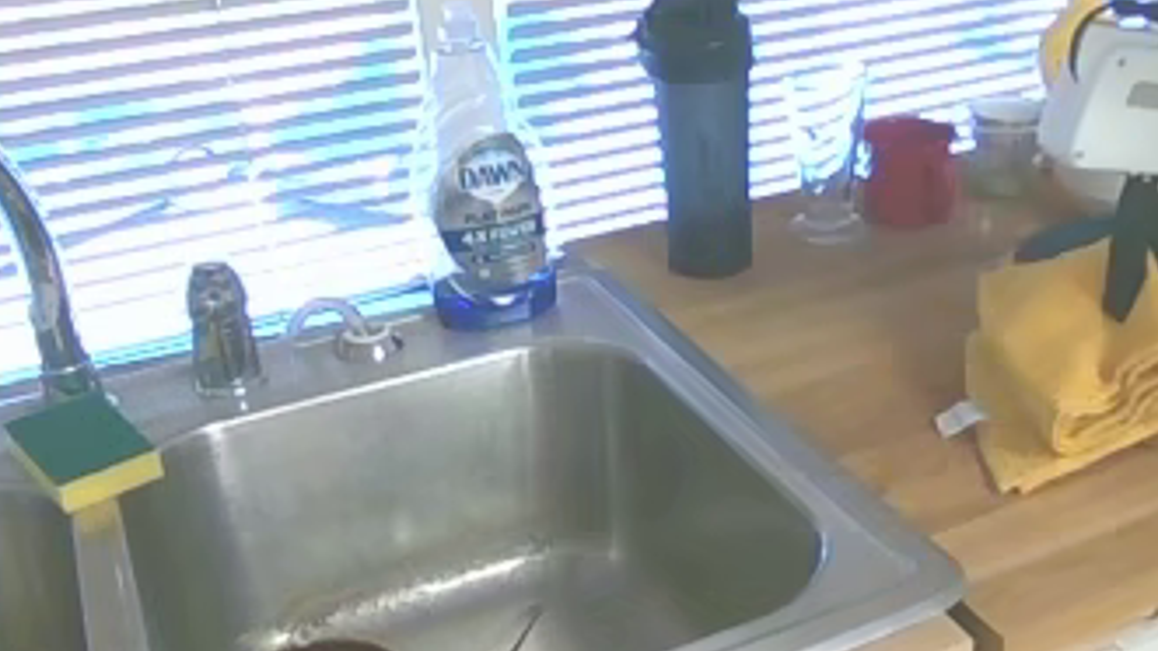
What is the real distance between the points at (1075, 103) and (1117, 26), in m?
0.05
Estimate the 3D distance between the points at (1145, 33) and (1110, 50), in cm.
3.6
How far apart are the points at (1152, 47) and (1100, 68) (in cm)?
3.6
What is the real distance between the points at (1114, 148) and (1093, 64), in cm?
5.3
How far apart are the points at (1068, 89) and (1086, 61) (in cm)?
1.8
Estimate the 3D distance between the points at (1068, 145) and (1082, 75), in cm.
4.0
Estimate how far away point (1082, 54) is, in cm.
77.7
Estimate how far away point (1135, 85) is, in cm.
78.8
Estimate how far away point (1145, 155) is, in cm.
81.1
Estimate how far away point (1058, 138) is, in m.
0.79
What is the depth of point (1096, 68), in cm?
77.1
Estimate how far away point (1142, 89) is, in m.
0.79
